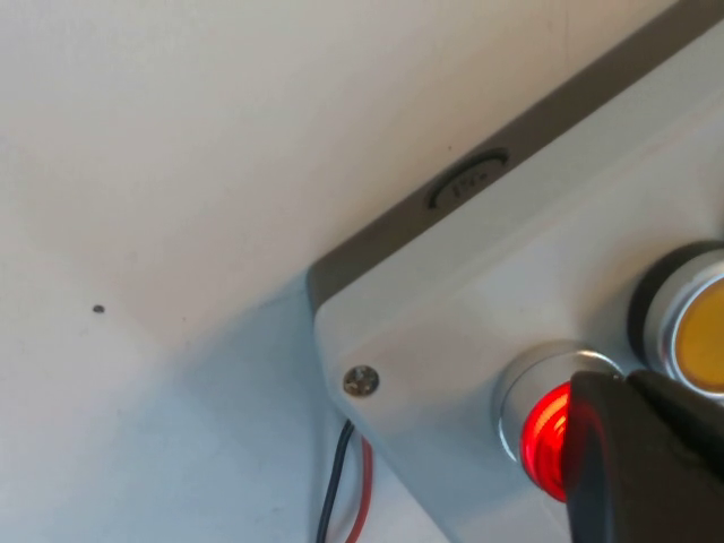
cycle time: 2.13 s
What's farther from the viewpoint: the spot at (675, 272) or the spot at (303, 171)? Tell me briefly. the spot at (303, 171)
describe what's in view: A grey control box with a lit red button and a yellow button sits on a pale surface, with a black and a red wire coming out from it and a dark gripper part at the lower right.
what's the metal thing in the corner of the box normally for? It's a screw, used to fasten parts together, here likely holding the cover on.
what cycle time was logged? The logged cycle time was 2.13 s.
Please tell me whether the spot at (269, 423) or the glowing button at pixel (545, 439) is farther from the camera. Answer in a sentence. The spot at (269, 423) is further.
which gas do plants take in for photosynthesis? Carbon dioxide
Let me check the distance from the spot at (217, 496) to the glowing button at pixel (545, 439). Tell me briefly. Estimated: 0.117 m.
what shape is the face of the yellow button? Round
